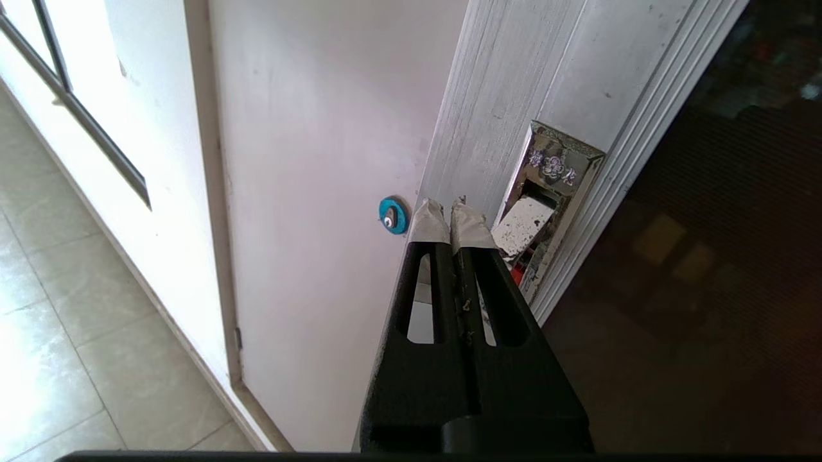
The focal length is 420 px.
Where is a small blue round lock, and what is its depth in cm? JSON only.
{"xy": [392, 210], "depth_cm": 54.8}
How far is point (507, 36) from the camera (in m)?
0.158
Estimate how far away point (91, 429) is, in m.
1.222
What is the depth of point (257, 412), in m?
1.195
